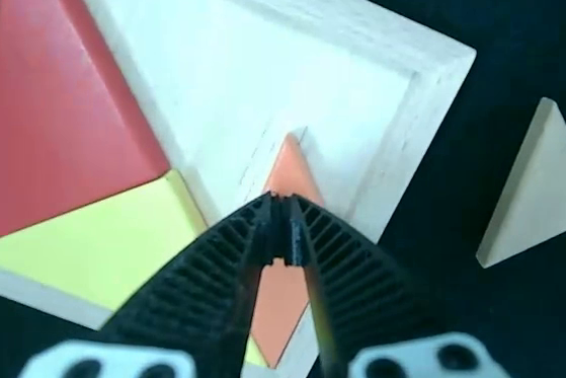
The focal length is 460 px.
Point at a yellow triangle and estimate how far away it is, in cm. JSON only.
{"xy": [104, 245], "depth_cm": 13.1}
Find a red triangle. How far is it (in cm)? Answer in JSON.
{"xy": [64, 102], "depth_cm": 11.8}
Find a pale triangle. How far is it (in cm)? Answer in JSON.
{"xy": [543, 184], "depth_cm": 11.9}
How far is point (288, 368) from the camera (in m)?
0.14
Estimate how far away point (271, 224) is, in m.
0.12
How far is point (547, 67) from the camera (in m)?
0.12
